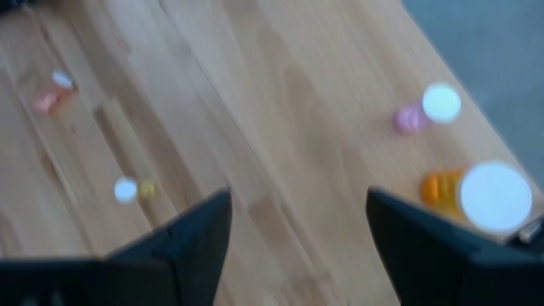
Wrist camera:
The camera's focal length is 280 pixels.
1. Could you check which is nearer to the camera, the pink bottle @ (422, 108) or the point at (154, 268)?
For the pink bottle @ (422, 108) versus the point at (154, 268), closer to the camera is the point at (154, 268).
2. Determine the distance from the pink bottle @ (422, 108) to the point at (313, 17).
A string stretched from the pink bottle @ (422, 108) to the point at (313, 17) would measure 0.139 m.
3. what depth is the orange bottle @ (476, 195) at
The z-distance from the camera to the orange bottle @ (476, 195) is 0.182 m.
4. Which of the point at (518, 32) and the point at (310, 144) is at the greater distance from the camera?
Ranking the point at (518, 32) and the point at (310, 144) by depth, the farther comes out as the point at (518, 32).
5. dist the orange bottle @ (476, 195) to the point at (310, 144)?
Measured point to point, the orange bottle @ (476, 195) and the point at (310, 144) are 0.130 m apart.
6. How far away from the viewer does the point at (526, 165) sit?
Relative to the camera, the point at (526, 165) sits at a depth of 1.186 m.
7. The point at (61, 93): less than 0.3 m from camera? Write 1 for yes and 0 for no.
0
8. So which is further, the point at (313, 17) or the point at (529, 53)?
Out of the point at (313, 17) and the point at (529, 53), the one further from the camera is the point at (529, 53).
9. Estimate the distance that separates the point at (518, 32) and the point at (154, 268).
The distance separating the point at (518, 32) and the point at (154, 268) is roughly 1.737 m.
